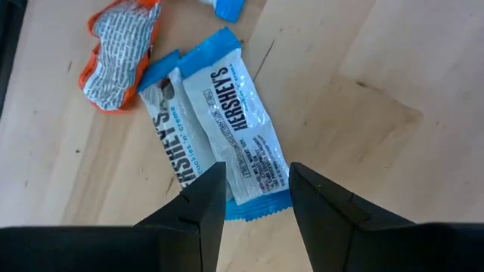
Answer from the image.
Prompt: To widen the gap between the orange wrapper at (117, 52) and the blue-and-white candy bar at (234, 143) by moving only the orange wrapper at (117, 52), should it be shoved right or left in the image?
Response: left

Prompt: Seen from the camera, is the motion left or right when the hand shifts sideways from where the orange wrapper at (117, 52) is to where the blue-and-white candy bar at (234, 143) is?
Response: right

